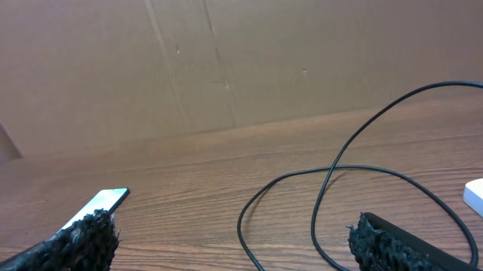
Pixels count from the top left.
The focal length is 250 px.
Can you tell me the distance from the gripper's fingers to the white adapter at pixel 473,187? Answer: About 32.2cm.
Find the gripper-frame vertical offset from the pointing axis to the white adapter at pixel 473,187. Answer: Down: 9.8cm.
